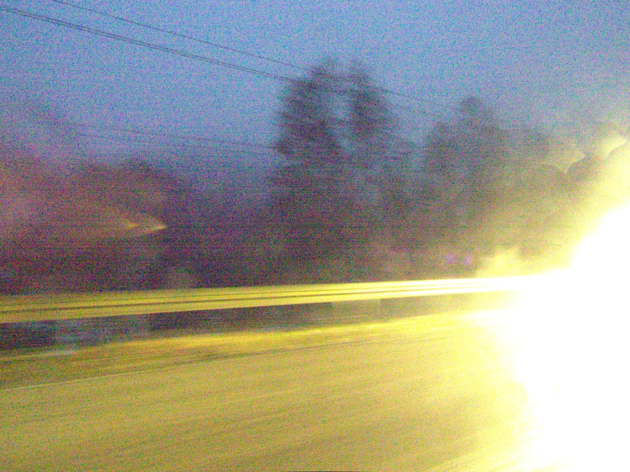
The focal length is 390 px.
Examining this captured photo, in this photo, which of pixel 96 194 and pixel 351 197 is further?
pixel 96 194

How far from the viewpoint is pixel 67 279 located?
71.1ft

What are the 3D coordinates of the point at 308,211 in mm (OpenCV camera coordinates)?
(-390, -1401, 23114)

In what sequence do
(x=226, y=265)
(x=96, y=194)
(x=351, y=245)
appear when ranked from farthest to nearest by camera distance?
1. (x=96, y=194)
2. (x=226, y=265)
3. (x=351, y=245)

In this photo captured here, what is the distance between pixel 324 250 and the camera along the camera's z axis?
28560 millimetres

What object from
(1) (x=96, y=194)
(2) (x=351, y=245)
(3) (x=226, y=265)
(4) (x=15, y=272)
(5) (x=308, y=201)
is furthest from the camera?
(1) (x=96, y=194)

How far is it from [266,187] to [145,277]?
8.54 m

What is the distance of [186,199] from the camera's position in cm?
7539

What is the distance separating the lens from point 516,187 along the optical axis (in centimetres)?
3324

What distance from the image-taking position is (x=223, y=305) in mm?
5863

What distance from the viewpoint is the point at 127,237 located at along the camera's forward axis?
21893 millimetres

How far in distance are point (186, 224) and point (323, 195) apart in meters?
8.03

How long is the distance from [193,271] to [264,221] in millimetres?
5859

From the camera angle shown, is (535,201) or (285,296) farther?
(535,201)

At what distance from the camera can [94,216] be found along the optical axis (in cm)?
2315

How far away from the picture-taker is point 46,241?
18704 millimetres

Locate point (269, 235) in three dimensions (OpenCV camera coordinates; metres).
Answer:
(-3.10, 0.00, 26.79)

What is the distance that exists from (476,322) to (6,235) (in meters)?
21.8

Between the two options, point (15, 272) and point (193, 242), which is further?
point (193, 242)

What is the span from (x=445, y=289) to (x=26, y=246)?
68.1 feet

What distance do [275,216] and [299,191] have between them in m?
3.13

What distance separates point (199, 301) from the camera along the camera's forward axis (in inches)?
223

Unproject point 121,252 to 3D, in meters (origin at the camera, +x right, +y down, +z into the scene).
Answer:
(-10.02, 0.81, 20.50)
